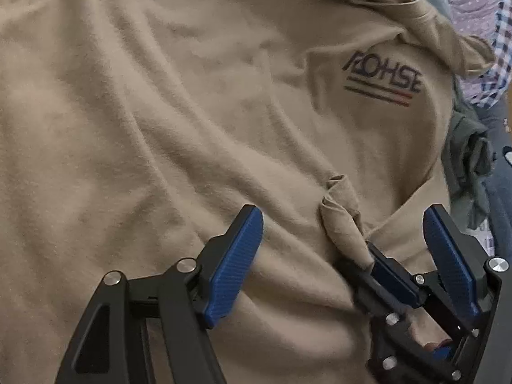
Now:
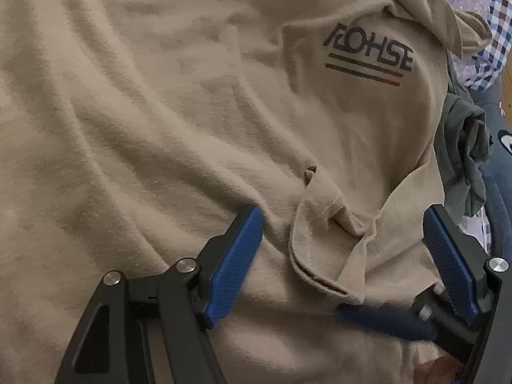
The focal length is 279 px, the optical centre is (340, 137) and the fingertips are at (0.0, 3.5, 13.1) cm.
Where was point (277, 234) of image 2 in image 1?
[303, 235]
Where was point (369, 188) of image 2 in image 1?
[380, 197]
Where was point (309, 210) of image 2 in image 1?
[329, 215]
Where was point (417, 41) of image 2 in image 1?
[426, 65]
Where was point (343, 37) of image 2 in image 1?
[361, 62]
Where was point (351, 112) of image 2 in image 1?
[366, 129]
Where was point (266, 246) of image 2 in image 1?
[294, 242]
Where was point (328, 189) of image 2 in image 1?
[347, 195]
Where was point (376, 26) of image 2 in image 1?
[389, 52]
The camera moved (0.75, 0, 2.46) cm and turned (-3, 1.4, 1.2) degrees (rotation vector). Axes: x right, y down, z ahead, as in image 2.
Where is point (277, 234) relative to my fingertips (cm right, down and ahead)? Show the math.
Match in image 1: (303, 235)
Lens distortion: too large to triangulate
Depth ≈ 12.1 cm
Right of the camera ≈ -2.9 cm
Down from the camera ≈ 4.5 cm
From the fingertips = (right, down, depth) - fingertips = (-2.9, 4.5, 12.1) - (0.0, 3.5, 13.1) = (-2.9, 1.0, -1.0) cm
Between the fingers? maybe
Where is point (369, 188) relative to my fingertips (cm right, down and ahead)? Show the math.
Match in image 1: (380, 197)
Lens distortion: small
With the camera's turn undone = (380, 197) rotated by (3, -1.4, -1.2) degrees = (374, 181)
Parallax in y = 181 - 188 = -7 px, too small to triangulate
Depth ≈ 21.8 cm
Right of the camera = (x - centre x) · depth / focal length = (369 - 340) · 21.8 / 279 = 2.3 cm
Down from the camera = (y - centre y) · depth / focal length = (188 - 137) · 21.8 / 279 = 4.0 cm
From the fingertips = (right, down, depth) - fingertips = (2.3, 4.0, 21.8) - (0.0, 3.5, 13.1) = (2.3, 0.5, 8.7) cm
Between the fingers? no
